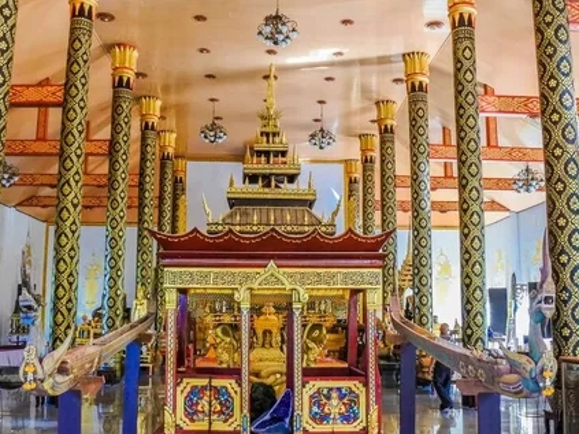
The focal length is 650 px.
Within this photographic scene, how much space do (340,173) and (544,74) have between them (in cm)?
1385

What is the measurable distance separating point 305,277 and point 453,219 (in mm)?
22033

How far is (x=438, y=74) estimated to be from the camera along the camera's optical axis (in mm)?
14617

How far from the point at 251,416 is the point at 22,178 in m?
14.0

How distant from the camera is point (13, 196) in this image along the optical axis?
19.5m

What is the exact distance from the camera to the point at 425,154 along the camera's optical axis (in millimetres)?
12700

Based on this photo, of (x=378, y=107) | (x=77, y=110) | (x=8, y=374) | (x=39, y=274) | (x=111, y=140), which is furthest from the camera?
(x=39, y=274)

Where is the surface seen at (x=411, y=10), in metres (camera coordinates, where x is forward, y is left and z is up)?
(11.11, -2.04, 3.47)

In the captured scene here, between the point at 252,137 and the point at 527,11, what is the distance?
9.77m

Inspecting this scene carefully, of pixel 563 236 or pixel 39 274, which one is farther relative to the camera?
pixel 39 274

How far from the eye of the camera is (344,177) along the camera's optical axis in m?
21.1

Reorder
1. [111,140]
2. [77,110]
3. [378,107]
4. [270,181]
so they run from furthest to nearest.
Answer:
[378,107] → [111,140] → [77,110] → [270,181]

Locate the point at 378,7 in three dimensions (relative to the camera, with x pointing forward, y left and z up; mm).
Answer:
(10993, -1477, 3484)

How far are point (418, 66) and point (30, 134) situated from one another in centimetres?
923

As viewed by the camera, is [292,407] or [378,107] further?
[378,107]

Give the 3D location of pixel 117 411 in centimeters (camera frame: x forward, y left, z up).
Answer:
(858, 229, -258)

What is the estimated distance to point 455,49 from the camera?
393 inches

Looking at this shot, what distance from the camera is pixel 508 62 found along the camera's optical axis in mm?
12778

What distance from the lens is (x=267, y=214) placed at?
567 cm

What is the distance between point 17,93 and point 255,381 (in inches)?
294

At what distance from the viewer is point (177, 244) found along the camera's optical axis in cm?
462

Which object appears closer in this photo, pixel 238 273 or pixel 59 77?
pixel 238 273

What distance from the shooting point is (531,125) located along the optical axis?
15602mm
